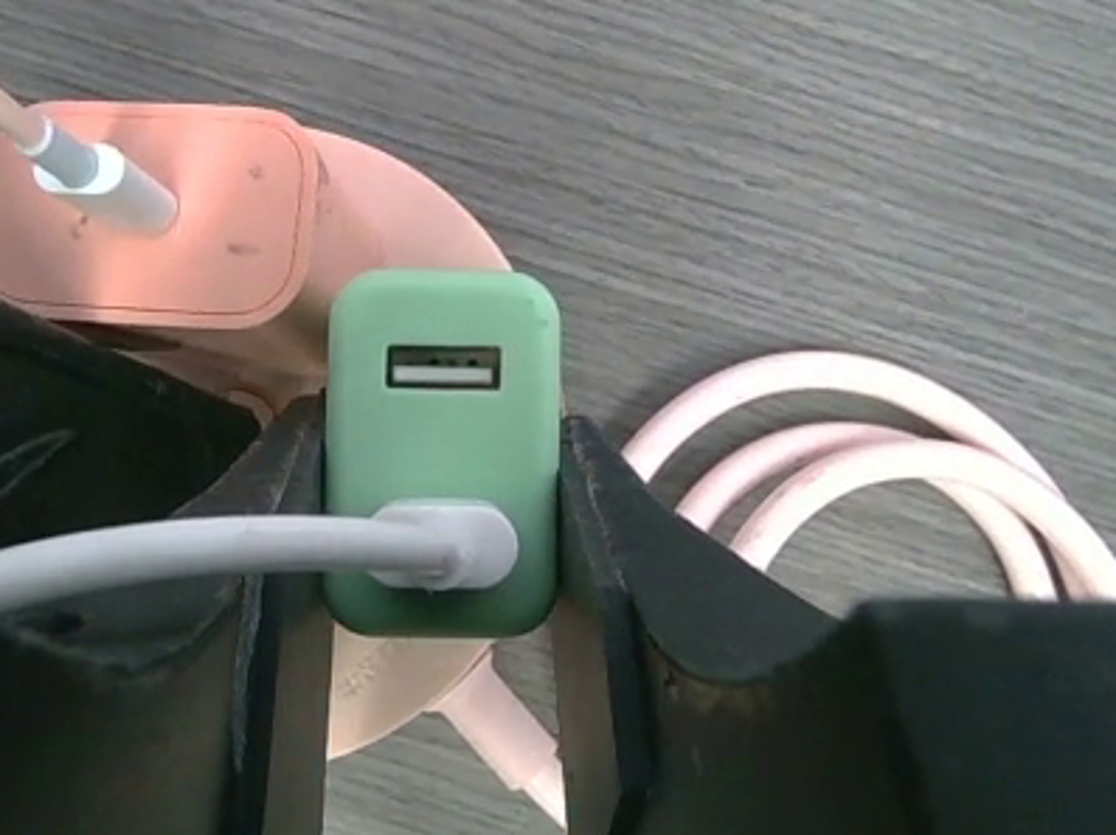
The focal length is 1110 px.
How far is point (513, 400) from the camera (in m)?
0.119
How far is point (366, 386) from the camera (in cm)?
11.9
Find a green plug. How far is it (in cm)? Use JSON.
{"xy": [445, 448], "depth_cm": 11.8}
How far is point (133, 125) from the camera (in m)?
0.134
